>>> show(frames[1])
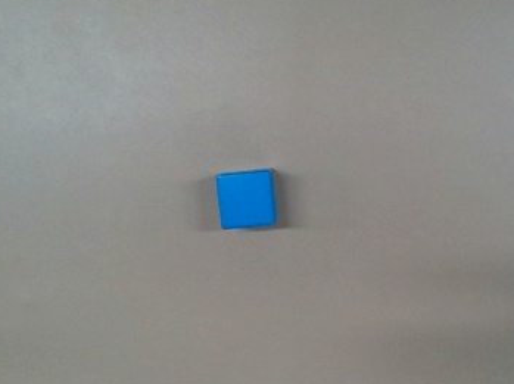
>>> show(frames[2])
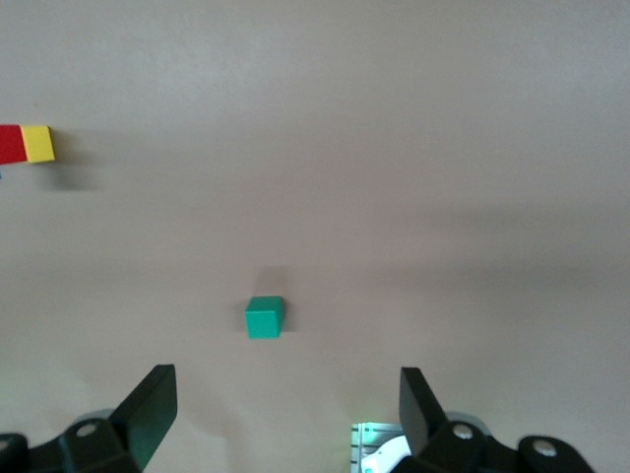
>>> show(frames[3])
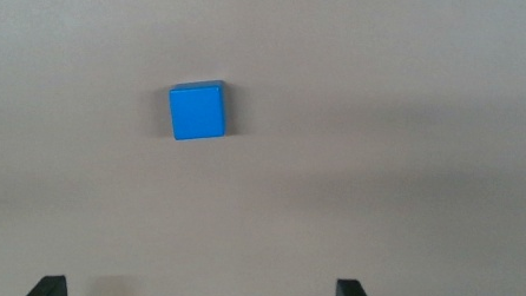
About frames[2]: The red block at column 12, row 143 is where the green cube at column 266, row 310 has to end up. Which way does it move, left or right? Left.
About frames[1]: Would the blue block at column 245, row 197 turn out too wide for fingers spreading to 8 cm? No.
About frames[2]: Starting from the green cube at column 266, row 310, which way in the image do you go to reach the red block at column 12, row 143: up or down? Up.
